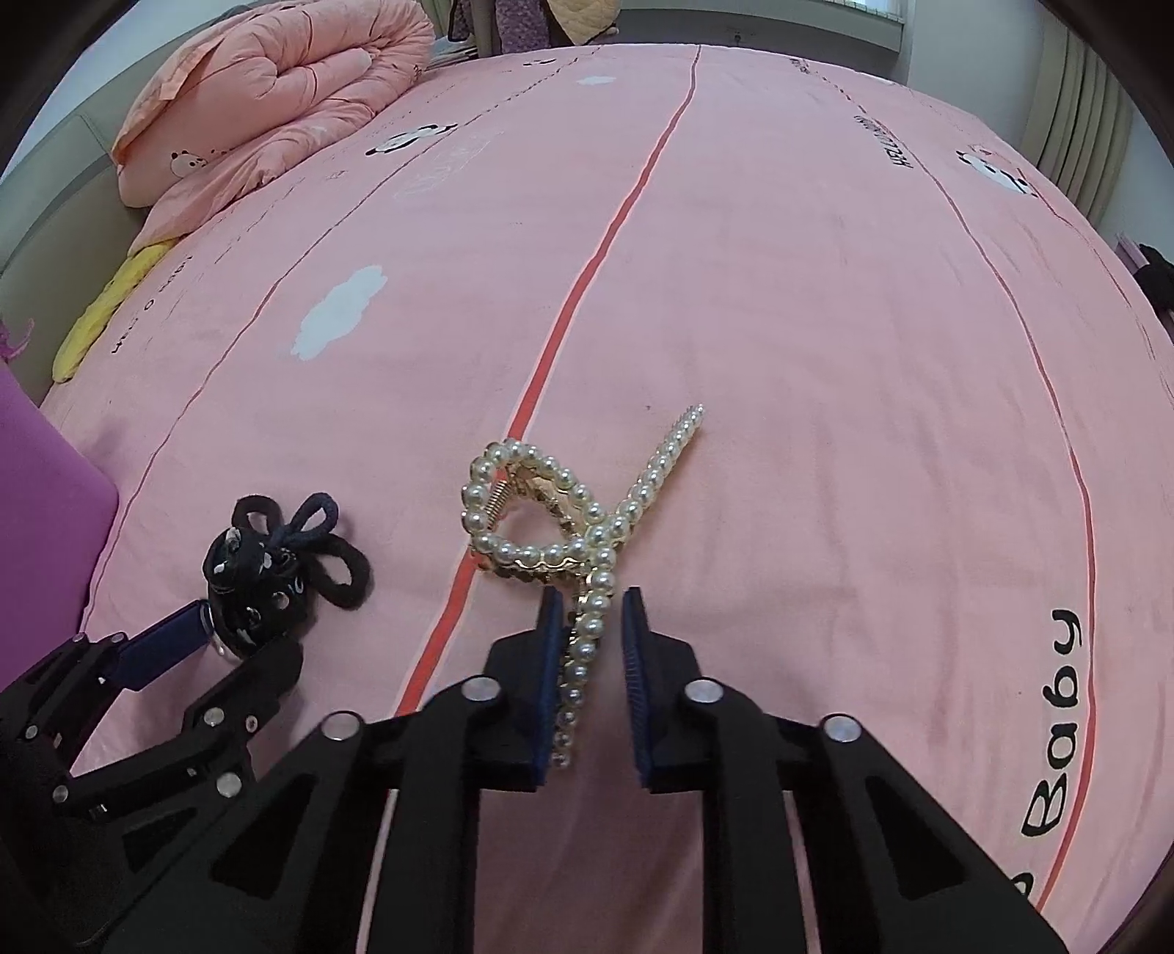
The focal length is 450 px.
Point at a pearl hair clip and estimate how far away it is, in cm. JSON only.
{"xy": [511, 468], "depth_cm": 12.9}
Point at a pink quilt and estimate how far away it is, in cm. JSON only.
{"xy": [910, 525], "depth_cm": 11.7}
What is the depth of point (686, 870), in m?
0.084
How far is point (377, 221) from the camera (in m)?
0.267
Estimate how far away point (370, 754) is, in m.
0.062
